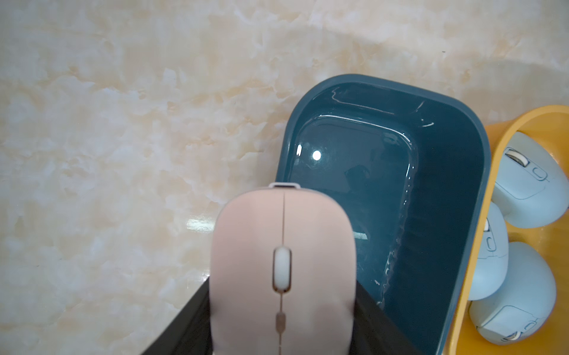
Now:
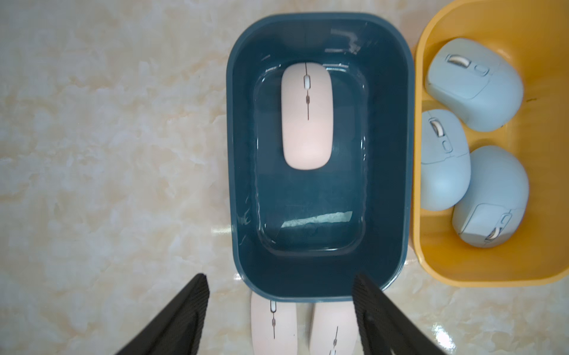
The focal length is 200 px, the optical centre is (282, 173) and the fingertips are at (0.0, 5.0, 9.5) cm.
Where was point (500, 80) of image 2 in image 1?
[554, 188]
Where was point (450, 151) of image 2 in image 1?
[494, 249]
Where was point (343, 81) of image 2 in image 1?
[393, 147]
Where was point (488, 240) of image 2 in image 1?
[505, 340]
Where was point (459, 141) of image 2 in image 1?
[502, 241]
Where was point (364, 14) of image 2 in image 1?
[453, 100]
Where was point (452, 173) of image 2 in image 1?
[490, 270]
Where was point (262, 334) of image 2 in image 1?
out of view
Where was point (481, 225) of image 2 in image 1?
[503, 325]
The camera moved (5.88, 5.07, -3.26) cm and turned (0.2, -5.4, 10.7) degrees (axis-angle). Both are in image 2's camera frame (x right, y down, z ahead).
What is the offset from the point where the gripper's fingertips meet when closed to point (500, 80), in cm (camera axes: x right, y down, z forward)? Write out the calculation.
Same point in image 1: (554, 188)
Lens distortion: small
Corrected for the turn = (554, 188) rotated by (-0.2, 5.4, -10.7) degrees = (613, 131)
Shift in x = 613 - 500 = 113 px
Pixels from centre = 613 - 282 = 331 px
Depth = (focal length * move right - pixels from centre * move ahead) / shift = (200 * 5.88 - 331 * (-3.26)) / 113 = (1176 - (-1079.06)) / 113 = 2255.06 / 113 = 20.0 cm
Right of the camera ~ 22.0 cm
Down from the camera ~ -8.8 cm
From the fingertips = (right, down, depth) - fingertips = (22.0, -8.8, 20.0) - (0.0, 5.0, 9.5) = (22.0, -13.8, 10.5) cm
Between the fingers? no
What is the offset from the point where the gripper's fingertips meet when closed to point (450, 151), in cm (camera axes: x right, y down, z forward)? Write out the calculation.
Same point in image 1: (494, 249)
Lens distortion: small
Corrected for the turn = (494, 249) rotated by (-0.2, 5.4, -10.7) degrees = (551, 211)
Shift in x = 551 - 450 = 101 px
Pixels from centre = 551 - 282 = 269 px
Depth = (focal length * move right - pixels from centre * move ahead) / shift = (200 * 5.88 - 269 * (-3.26)) / 101 = (1176 - (-876.94)) / 101 = 2052.94 / 101 = 20.3 cm
Right of the camera ~ 17.2 cm
Down from the camera ~ -2.2 cm
From the fingertips = (right, down, depth) - fingertips = (17.2, -2.2, 20.3) - (0.0, 5.0, 9.5) = (17.2, -7.2, 10.8) cm
Between the fingers? no
